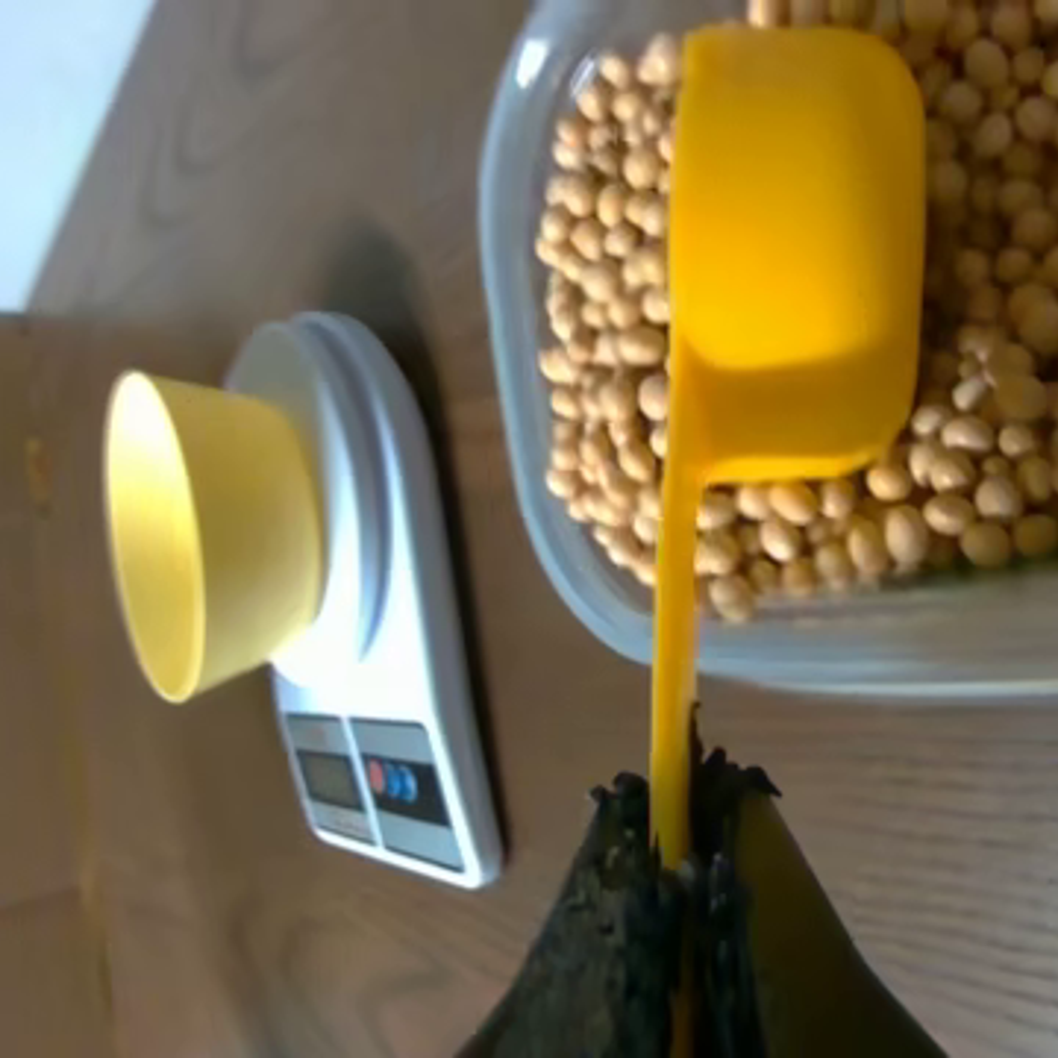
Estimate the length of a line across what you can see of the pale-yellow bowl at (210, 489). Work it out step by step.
Real size ~ 10.0 cm
Edges: (195, 385), (236, 673)
Size in the image = sqrt((236 - 195)**2 + (673 - 385)**2) = 291 px
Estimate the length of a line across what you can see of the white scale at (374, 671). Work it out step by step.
Real size ~ 21.4 cm
Edges: (308, 314), (404, 867)
Size in the image = sqrt((404 - 308)**2 + (867 - 314)**2) = 561 px
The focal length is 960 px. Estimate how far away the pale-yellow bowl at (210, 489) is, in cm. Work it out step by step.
Distance from the camera = focal length * real size / size in the image = 960 * 10.0 / 291 = 33.0 cm
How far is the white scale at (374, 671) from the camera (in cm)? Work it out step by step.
Distance from the camera = focal length * real size / size in the image = 960 * 21.4 / 561 = 36.6 cm
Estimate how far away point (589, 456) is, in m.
0.165
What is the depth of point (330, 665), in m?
0.369
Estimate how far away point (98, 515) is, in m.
0.786
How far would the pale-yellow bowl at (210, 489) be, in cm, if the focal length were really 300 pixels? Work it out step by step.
Distance from the camera = focal length * real size / size in the image = 300 * 10.0 / 291 = 10.3 cm
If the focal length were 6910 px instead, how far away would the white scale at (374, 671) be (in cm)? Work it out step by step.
Distance from the camera = focal length * real size / size in the image = 6910 * 21.4 / 561 = 263.6 cm
